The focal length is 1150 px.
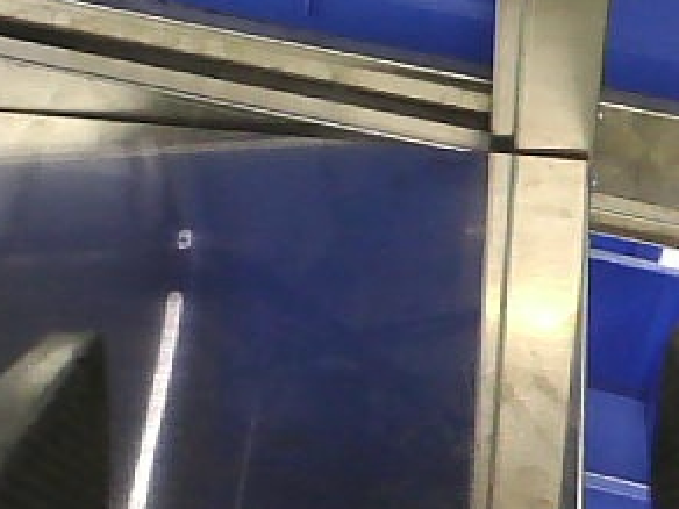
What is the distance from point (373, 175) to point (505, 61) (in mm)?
104

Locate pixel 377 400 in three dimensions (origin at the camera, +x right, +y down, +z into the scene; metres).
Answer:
(0.017, 0.065, 0.523)

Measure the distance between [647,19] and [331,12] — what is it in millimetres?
213

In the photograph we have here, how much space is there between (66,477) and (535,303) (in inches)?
19.11

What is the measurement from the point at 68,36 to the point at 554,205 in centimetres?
35.0

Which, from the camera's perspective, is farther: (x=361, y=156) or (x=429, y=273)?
(x=361, y=156)

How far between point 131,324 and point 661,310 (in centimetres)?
87.5

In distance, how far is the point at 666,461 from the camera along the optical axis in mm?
118

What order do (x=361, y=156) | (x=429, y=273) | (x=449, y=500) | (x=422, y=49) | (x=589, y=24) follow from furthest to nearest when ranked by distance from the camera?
(x=422, y=49) → (x=361, y=156) → (x=589, y=24) → (x=429, y=273) → (x=449, y=500)

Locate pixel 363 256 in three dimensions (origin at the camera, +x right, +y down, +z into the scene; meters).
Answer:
(0.013, 0.001, 0.612)

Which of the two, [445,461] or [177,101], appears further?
[177,101]

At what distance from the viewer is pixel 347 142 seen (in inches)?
28.20

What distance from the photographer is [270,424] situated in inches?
20.16

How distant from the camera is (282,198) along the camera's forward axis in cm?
66.3

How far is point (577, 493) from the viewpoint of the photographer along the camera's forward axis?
1.564ft

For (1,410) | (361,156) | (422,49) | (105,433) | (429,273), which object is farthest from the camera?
(422,49)

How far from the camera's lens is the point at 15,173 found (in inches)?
27.00

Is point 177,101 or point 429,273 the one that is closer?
point 429,273

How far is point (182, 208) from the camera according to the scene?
0.654m

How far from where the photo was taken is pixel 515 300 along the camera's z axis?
580 mm

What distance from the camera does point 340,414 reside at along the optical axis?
0.515m

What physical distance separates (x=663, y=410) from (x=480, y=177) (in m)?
0.560

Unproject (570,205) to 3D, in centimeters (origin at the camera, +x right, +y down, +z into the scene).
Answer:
(13.1, -2.8, 64.9)
